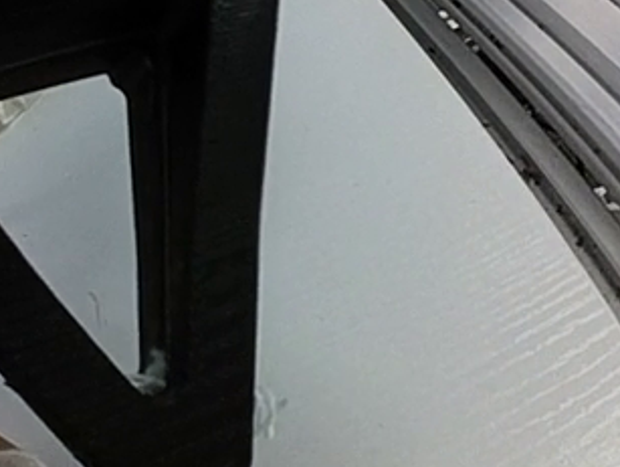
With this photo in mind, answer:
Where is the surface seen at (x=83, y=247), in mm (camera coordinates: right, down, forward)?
(-87, 6, 257)

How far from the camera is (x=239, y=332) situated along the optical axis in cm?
8.1

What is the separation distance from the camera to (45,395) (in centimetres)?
6.9

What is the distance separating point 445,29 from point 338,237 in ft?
0.335

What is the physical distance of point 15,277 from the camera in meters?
0.066

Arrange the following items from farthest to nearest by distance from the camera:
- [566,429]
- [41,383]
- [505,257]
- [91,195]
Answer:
[91,195] > [505,257] > [566,429] > [41,383]

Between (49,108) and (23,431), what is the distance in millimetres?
179

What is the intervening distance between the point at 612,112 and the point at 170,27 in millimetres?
166

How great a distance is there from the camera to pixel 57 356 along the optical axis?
70 mm

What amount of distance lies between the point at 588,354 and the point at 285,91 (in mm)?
158

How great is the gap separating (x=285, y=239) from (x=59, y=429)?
159 millimetres

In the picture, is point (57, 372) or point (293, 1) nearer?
point (57, 372)

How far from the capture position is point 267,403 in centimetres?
19.4

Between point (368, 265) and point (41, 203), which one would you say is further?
point (41, 203)

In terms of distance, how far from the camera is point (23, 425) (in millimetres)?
214

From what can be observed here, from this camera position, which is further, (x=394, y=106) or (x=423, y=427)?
(x=394, y=106)

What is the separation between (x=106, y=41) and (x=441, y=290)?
0.464 feet

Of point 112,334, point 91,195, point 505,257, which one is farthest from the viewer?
point 91,195

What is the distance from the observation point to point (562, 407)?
166 mm

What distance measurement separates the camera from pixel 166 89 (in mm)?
80

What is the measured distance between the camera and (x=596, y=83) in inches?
8.21

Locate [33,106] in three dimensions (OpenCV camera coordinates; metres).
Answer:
(-0.143, -0.066, 0.334)

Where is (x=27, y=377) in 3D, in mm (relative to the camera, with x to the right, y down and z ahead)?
(-30, 16, 68)
